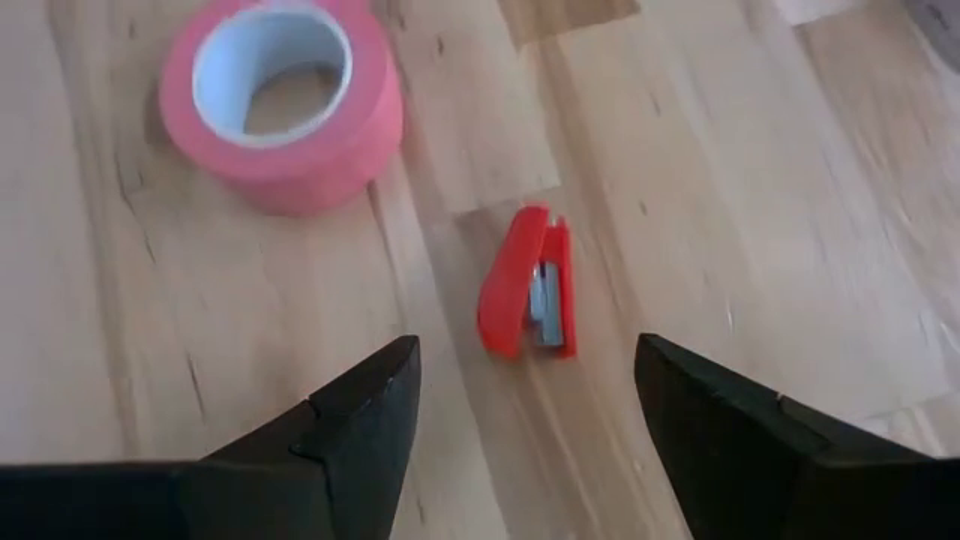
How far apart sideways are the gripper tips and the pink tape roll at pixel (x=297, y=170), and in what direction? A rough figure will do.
Close to 6 cm left.
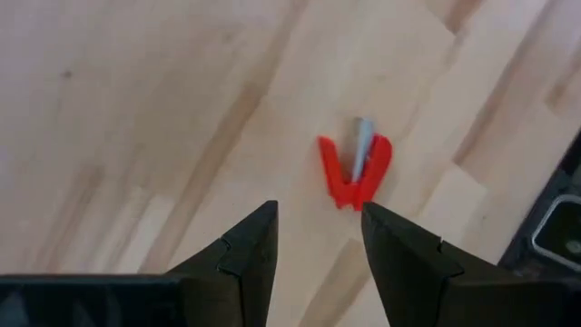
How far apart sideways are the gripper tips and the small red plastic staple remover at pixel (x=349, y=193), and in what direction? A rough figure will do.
Close to 2 cm right.
